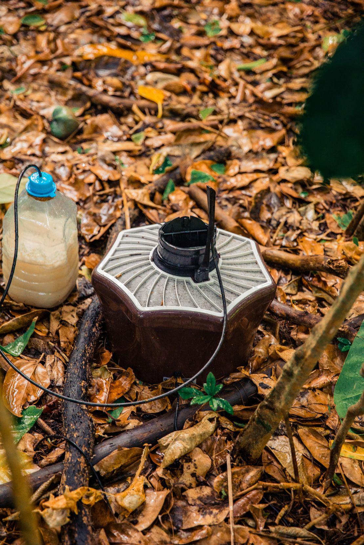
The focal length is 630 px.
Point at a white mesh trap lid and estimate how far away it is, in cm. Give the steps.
Position in the image: (183, 289)
Opposite edges: (96, 269), (271, 279)
Size in the image = √((271 - 96)² + (279 - 269)²) = 175 px
True size ≈ 32.8 cm
Depth = focal length × true size / size in the image = 630 × 32.8 / 175 = 118.1 cm
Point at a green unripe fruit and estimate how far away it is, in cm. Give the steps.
Position in the image: (63, 122)
Opposite edges: (61, 139), (65, 105)
Size in the image = √((65 - 61)² + (139 - 105)²) = 34 px
True size ≈ 9.9 cm
Depth = focal length × true size / size in the image = 630 × 9.9 / 34 = 183.4 cm
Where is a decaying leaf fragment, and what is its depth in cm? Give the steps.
Position in the image: (133, 489)
Opposite edges: (126, 515), (148, 448)
Size in the image = √((148 - 126)² + (515 - 448)²) = 71 px
True size ≈ 11.7 cm
Depth = focal length × true size / size in the image = 630 × 11.7 / 71 = 103.8 cm
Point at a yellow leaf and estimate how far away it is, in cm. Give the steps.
Position in the image: (116, 52)
Opposite edges: (77, 49), (164, 58)
Size in the image = √((164 - 77)² + (58 - 49)²) = 87 px
True size ≈ 29.8 cm
Depth = focal length × true size / size in the image = 630 × 29.8 / 87 = 215.8 cm
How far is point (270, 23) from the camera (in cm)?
249.9
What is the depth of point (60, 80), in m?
2.00
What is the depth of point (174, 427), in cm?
113.0
